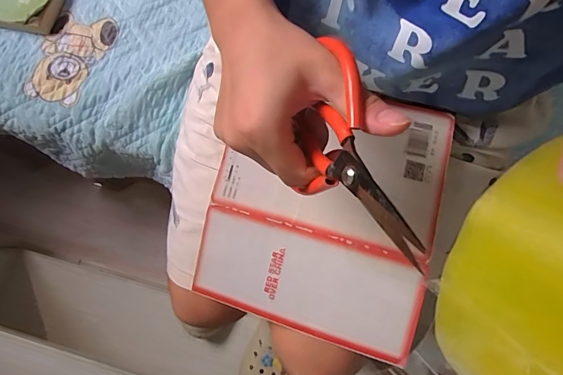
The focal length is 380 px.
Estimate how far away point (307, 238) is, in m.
0.35
